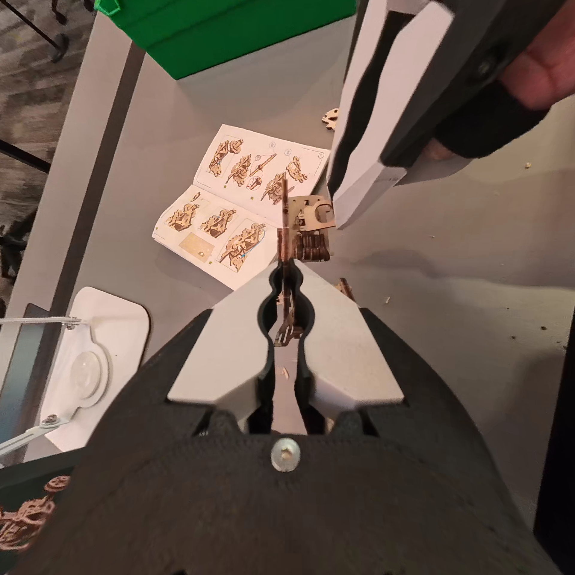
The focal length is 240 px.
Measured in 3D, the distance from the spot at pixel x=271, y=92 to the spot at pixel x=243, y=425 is 0.35 metres.
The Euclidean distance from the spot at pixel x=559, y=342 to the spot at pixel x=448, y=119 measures 0.18 metres.
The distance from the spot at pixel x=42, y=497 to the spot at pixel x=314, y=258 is 0.31 metres.
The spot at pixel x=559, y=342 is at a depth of 0.17 metres.
